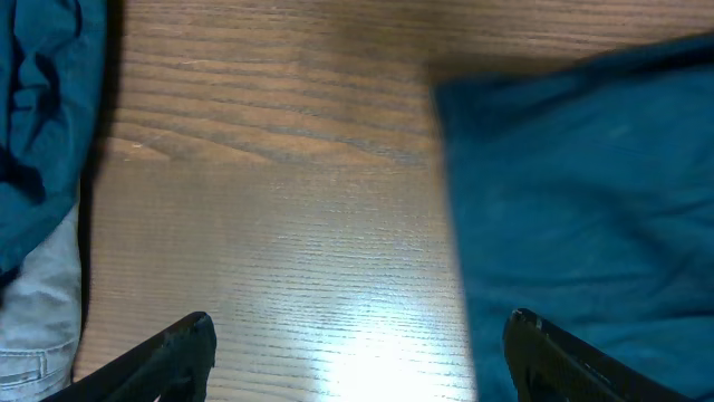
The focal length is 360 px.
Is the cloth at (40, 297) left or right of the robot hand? left
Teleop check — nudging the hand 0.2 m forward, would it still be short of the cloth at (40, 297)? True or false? False.
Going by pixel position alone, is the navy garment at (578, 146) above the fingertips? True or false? True.
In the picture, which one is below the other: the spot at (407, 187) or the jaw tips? The jaw tips.
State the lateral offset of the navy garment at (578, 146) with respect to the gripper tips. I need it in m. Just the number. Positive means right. 0.153
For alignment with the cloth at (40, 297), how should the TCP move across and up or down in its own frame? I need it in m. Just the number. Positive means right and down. [-0.215, 0.092]
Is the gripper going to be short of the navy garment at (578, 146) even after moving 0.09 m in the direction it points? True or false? True.
